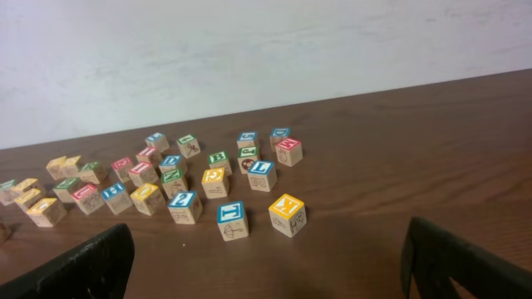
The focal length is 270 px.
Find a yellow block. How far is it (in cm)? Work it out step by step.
Position in the image: (287, 204)
Edge pixels: (277, 214), (295, 198)
Size in the image = √((295 - 277)² + (214 - 198)²) = 24 px
True size ≈ 2.7 cm
Depth = focal length · true size / size in the image = 270 · 2.7 / 24 = 30.4 cm
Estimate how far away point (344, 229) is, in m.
0.295
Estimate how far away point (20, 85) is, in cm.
61.8
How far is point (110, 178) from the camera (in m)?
0.479
